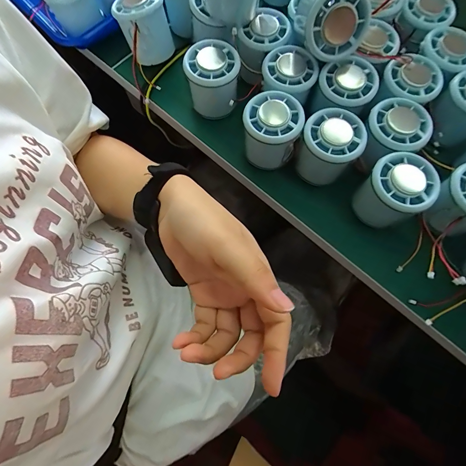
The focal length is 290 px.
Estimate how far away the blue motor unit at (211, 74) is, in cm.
30.9
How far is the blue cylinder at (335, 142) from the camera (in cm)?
28.6
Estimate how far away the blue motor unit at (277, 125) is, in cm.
29.1
